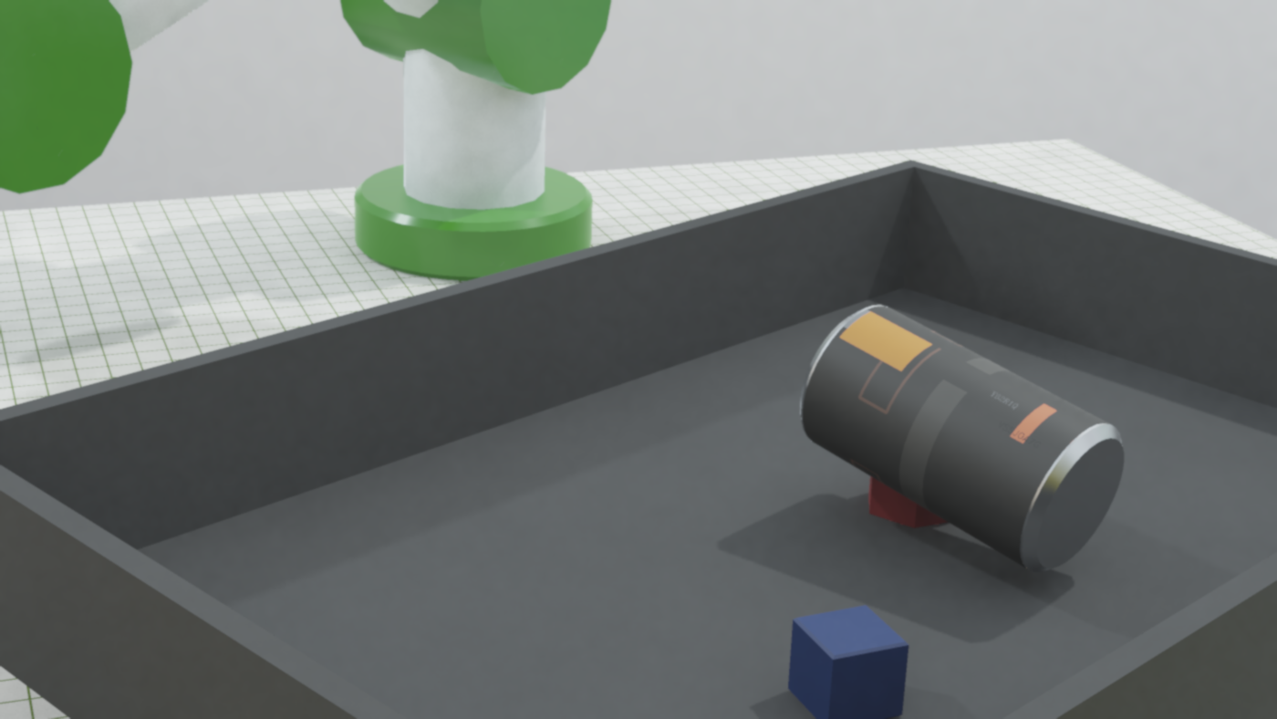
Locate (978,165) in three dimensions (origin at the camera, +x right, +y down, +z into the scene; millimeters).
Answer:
(239, -137, 1416)

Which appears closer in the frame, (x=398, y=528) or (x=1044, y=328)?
(x=398, y=528)

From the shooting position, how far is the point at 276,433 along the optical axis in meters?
0.852

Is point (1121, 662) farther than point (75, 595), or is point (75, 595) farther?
point (75, 595)

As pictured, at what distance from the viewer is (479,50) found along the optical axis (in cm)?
109.5

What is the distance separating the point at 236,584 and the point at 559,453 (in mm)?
183

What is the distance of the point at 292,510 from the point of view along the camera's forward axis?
855mm

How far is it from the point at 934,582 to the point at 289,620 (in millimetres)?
258

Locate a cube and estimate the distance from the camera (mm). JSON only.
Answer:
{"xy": [847, 665], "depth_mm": 698}

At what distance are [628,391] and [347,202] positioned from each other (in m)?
0.360

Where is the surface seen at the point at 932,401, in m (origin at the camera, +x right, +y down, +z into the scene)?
(0.117, 0.017, 0.802)

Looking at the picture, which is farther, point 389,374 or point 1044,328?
point 1044,328

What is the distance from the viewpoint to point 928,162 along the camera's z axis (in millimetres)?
1418

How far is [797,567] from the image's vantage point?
822 mm

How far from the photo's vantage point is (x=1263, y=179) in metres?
3.955

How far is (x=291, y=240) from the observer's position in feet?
3.954

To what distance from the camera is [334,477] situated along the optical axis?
882mm

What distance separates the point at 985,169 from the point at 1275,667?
75.7 centimetres
